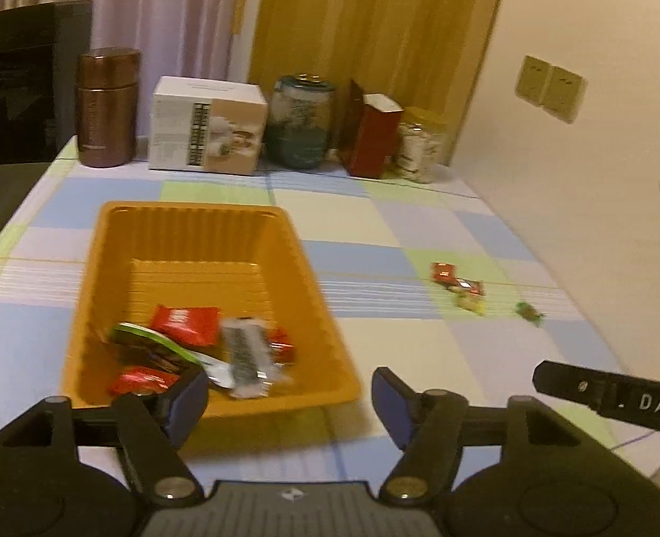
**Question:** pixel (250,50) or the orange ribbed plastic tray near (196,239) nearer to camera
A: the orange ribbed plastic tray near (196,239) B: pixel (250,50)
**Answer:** A

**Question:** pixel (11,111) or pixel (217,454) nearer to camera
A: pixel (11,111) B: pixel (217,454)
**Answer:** B

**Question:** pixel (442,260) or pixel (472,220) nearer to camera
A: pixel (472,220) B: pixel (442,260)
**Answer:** B

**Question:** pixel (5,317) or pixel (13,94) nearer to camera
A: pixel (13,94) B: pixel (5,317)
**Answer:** B

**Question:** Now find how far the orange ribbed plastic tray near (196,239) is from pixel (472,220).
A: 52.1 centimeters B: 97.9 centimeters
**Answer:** A

